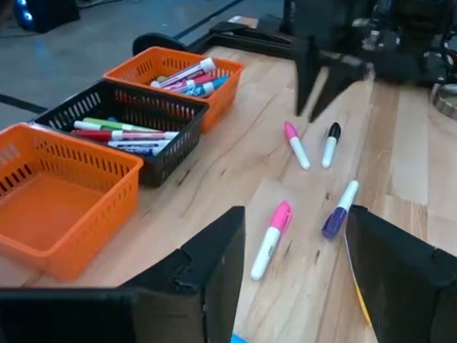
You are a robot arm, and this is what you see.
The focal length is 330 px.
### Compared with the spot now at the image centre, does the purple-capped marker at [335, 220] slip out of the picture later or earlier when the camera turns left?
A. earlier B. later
A

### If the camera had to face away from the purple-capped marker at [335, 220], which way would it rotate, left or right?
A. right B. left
B

